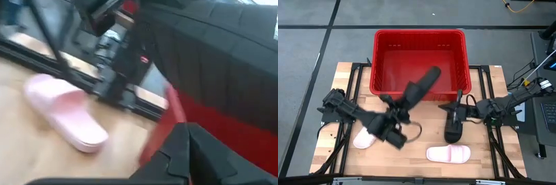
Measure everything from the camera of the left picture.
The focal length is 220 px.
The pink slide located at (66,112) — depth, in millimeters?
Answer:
499 mm
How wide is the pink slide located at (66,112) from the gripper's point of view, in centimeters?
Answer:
10.8 cm
